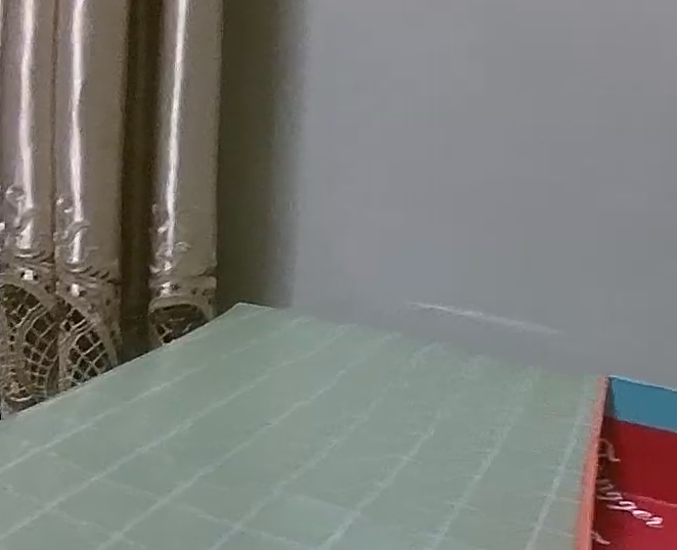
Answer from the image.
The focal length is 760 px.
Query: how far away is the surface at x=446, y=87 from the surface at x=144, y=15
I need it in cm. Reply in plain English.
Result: distance from the surface at x=144, y=15 to the surface at x=446, y=87 is roughly 24.3 cm
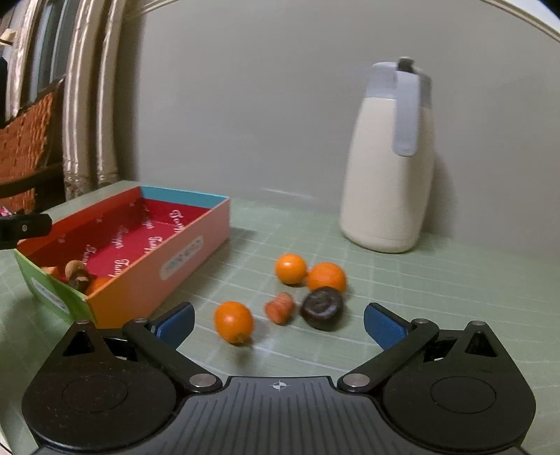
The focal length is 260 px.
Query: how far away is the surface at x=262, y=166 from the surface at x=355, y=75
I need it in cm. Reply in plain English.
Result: distance from the surface at x=355, y=75 to the surface at x=262, y=166 is roughly 27.0 cm
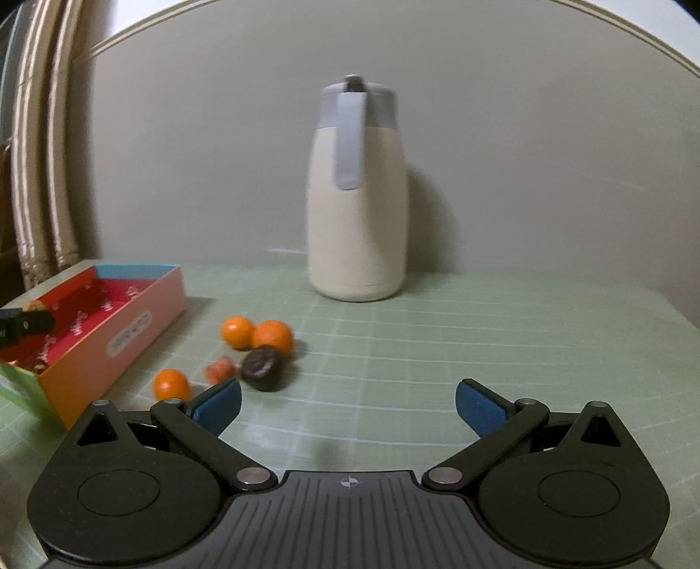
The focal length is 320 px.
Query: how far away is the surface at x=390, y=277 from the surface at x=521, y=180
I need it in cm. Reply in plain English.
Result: distance from the surface at x=521, y=180 to the surface at x=390, y=277 is roughly 28.2 cm
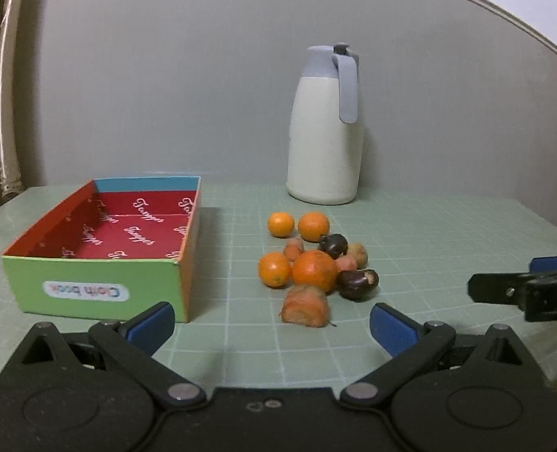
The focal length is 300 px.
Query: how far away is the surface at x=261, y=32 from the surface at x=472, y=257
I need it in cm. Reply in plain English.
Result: distance from the surface at x=472, y=257 to the surface at x=261, y=32 is roughly 55.4 cm
